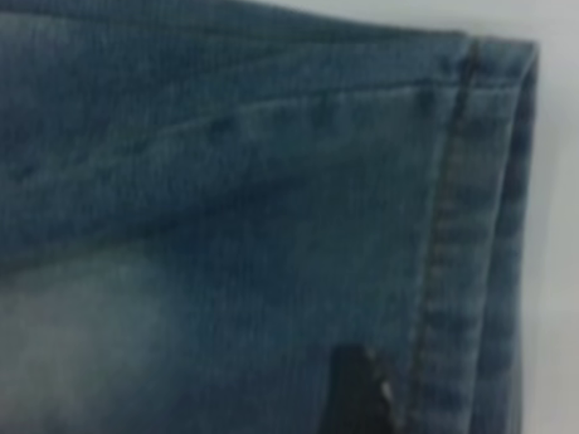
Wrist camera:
<question>For this image, is the spot at (x=266, y=200) less than 10 centimeters away from the camera? (yes/no)</question>
<answer>no</answer>
<question>How far away does the spot at (x=567, y=74) sit from the point where this was shot? Measure in centimetres. Roughly is fine. Leave out the unit.</question>
<answer>25</answer>
<question>How far are the spot at (x=272, y=169) and the spot at (x=520, y=145) from each other? Measure in centimetres. Roughly is fine. Leave out the unit.</question>
<answer>8</answer>
